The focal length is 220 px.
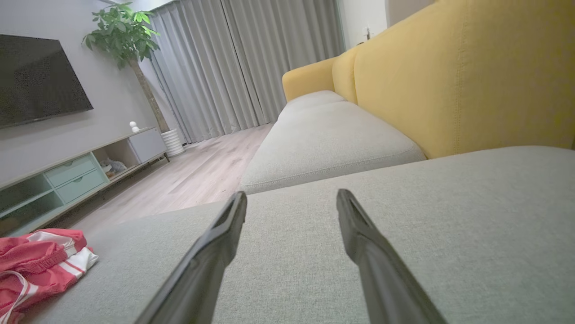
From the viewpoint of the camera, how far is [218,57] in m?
3.389

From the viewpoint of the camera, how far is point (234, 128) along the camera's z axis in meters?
3.814

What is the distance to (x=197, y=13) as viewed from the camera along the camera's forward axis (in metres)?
3.158

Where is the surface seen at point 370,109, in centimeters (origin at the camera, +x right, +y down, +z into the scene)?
(43.6, -37.1, 116.1)

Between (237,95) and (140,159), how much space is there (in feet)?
5.912

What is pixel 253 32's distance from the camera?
10.561ft

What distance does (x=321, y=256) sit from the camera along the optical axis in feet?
0.854

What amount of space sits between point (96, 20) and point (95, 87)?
795 millimetres

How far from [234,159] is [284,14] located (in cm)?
237.5

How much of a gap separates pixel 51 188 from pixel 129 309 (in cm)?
213.8

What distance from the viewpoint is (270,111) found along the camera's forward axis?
367.6 cm

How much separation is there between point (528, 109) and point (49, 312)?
3.128ft

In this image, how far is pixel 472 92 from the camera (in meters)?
0.468

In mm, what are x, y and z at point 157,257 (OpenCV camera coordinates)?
(-210, 124, 353)

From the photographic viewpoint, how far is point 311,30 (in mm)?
3173

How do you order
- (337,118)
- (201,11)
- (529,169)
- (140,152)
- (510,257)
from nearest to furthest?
(510,257) → (529,169) → (337,118) → (140,152) → (201,11)

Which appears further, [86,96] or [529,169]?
[86,96]

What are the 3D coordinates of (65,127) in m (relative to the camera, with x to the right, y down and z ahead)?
(-2.201, -0.526, 2.113)

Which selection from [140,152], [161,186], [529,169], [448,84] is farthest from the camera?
[140,152]

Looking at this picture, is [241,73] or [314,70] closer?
[314,70]

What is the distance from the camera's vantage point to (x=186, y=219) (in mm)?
463

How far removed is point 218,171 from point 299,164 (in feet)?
5.022

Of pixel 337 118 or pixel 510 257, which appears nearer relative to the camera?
pixel 510 257
